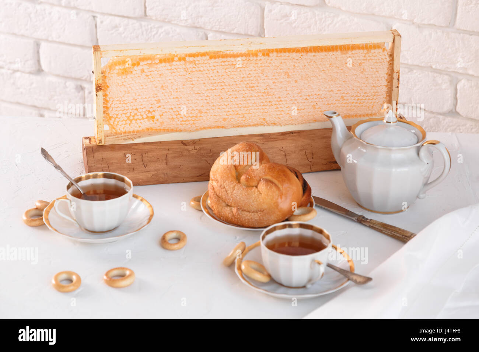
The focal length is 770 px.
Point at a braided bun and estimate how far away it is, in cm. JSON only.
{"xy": [255, 187], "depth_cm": 104.0}
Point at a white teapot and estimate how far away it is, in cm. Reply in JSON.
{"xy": [385, 161], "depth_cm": 106.1}
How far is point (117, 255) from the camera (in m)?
1.00
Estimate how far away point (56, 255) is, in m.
0.99
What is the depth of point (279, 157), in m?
1.20
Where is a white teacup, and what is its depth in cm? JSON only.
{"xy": [97, 208], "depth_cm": 99.3}
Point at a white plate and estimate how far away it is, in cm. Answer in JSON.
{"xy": [298, 292], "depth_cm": 91.6}
